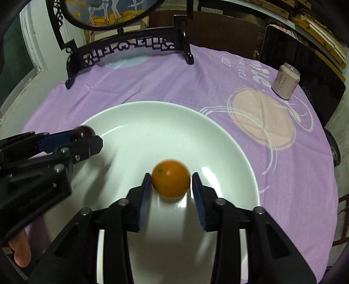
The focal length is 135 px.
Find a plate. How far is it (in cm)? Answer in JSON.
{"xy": [152, 122], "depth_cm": 18.0}
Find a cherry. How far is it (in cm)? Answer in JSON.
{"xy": [83, 131], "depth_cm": 11.2}
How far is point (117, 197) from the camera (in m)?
0.138
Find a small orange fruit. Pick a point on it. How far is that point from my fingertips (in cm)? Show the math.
Where the fingertips would meet: pixel (173, 179), depth ~ 12.9 cm
Small orange fruit: pixel (171, 182), depth ~ 9.8 cm
Ahead = object depth - fingertip depth = 9.8 - 12.9 = -3.1 cm
Right of the fingertips ~ -0.2 cm
Down from the fingertips ~ -0.6 cm
Total distance = sqrt(ahead**2 + right**2 + down**2) = sqrt((-3.1)**2 + (-0.2)**2 + (-0.6)**2) = 3.2 cm
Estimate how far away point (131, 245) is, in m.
0.109
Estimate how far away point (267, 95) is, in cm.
25.1
